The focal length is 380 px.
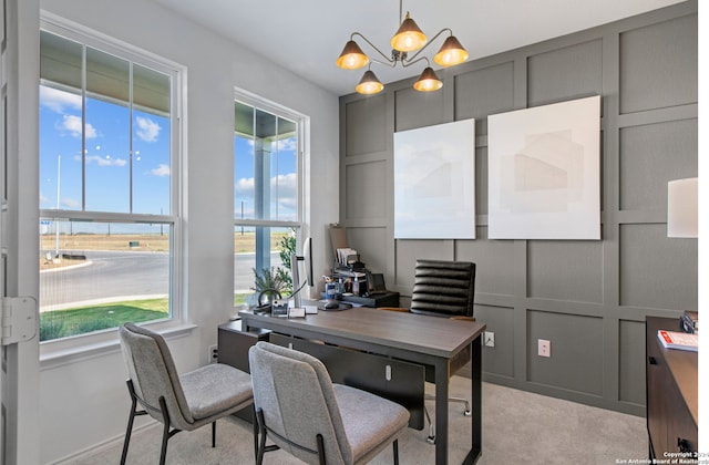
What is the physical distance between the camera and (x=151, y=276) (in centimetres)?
264

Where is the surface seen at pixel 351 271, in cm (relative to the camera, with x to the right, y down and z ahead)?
(-3, 40, 386)

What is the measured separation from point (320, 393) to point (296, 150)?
2.93 m

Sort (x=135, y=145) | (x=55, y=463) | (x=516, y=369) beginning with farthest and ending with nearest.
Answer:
(x=516, y=369) → (x=135, y=145) → (x=55, y=463)

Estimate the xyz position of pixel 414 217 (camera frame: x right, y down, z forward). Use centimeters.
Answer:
(60, -15, 372)

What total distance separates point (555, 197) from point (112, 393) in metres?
3.40

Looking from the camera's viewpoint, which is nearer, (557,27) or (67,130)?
(67,130)

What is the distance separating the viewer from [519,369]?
124 inches

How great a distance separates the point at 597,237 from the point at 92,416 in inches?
141

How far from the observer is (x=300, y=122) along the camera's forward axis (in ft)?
12.8

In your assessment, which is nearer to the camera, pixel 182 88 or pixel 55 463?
pixel 55 463

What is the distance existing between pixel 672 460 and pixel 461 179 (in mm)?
2478

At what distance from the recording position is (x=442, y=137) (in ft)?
11.6

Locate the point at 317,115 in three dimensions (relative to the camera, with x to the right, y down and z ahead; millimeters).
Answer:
(-393, -1237, 3990)

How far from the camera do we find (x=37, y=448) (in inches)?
41.8

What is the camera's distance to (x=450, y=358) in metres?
1.72

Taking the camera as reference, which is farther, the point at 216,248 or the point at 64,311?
the point at 216,248

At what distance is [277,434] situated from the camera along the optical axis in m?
1.55

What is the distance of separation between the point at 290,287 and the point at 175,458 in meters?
1.68

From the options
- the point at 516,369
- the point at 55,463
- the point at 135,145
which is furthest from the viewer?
the point at 516,369

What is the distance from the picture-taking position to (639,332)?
107 inches

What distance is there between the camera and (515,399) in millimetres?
2980

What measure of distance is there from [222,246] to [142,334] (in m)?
1.36
